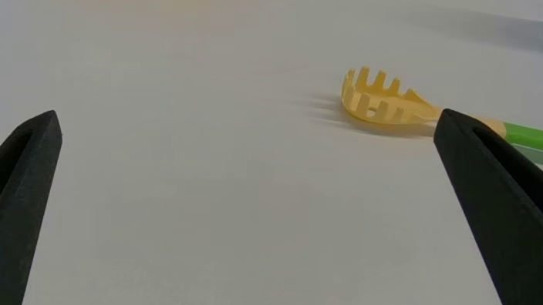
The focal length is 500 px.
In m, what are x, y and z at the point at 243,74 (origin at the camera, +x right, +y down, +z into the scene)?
(-0.019, -0.051, 0.325)

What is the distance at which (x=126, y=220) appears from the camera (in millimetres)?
214

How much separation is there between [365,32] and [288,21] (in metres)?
0.062

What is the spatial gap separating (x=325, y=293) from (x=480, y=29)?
1.106 ft

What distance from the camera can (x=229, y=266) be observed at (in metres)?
0.209

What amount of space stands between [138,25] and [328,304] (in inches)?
9.40

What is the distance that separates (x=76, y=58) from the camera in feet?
0.982

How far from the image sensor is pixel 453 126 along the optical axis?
0.392 feet

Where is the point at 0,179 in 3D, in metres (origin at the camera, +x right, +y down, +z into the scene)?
(-0.052, 0.005, 0.090)

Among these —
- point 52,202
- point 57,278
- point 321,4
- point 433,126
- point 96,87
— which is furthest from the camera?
point 321,4

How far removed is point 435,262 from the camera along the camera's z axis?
0.236 m

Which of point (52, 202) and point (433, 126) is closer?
point (52, 202)

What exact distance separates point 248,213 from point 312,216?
31 mm

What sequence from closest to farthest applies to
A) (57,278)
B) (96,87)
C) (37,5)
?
(57,278)
(96,87)
(37,5)

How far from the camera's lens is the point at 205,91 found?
301 millimetres

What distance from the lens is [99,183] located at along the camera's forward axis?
0.746 feet

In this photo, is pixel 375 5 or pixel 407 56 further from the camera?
pixel 375 5

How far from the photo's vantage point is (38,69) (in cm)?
28.3

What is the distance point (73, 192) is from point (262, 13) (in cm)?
23.6

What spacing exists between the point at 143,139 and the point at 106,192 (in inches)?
1.64

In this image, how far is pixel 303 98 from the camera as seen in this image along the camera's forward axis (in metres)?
0.316

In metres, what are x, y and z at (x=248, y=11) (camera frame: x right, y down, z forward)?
(-0.019, -0.112, 0.395)

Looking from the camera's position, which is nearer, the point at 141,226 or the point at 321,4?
the point at 141,226
